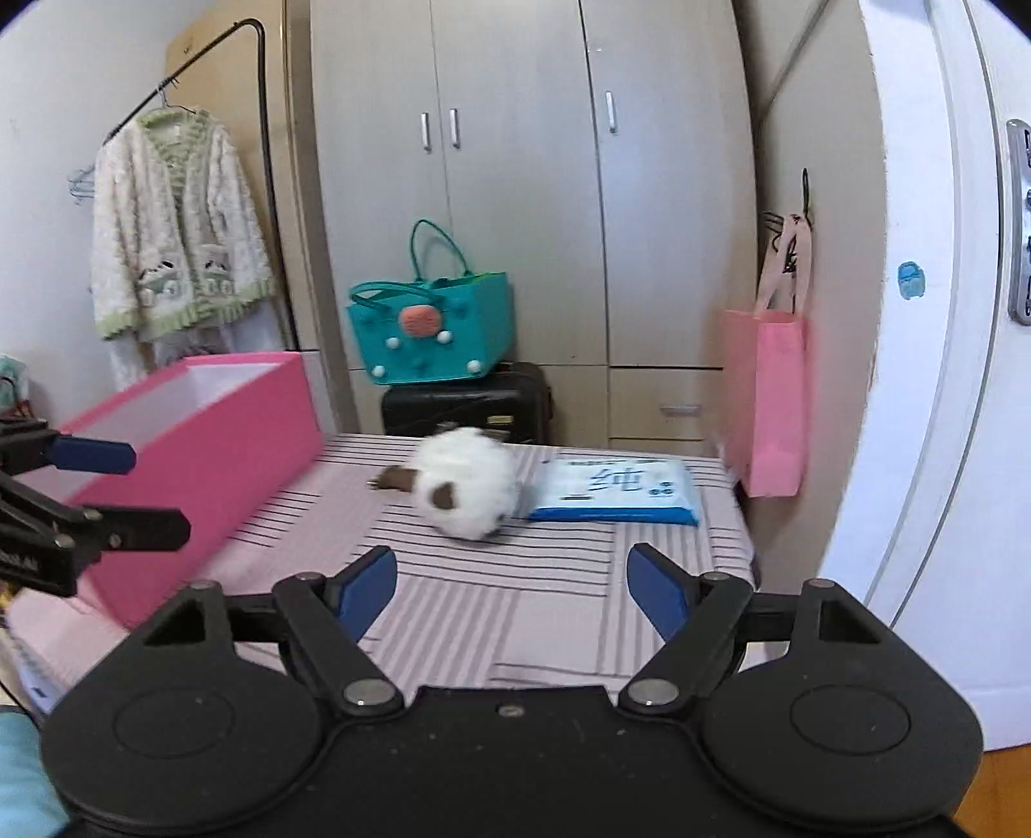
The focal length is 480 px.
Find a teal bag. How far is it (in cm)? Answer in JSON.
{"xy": [428, 332], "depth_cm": 95.9}
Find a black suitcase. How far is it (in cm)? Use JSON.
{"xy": [464, 399], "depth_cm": 99.5}
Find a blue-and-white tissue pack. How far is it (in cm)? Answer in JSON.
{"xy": [615, 493], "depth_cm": 35.7}
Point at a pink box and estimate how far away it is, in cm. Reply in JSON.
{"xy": [212, 452], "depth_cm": 33.1}
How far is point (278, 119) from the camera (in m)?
1.080
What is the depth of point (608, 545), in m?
0.328
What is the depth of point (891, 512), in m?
0.427
